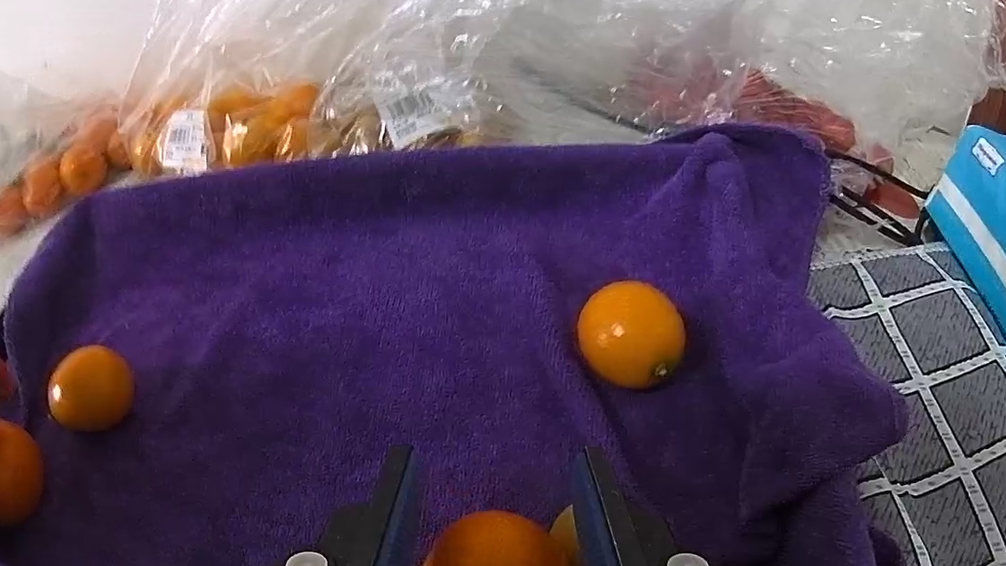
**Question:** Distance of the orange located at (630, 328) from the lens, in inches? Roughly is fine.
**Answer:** 6 inches

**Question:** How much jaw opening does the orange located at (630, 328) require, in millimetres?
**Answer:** 34 millimetres

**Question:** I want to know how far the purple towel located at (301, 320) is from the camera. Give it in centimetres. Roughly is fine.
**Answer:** 21 centimetres

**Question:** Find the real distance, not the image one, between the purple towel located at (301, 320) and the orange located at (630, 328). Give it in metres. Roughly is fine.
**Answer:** 0.13 metres

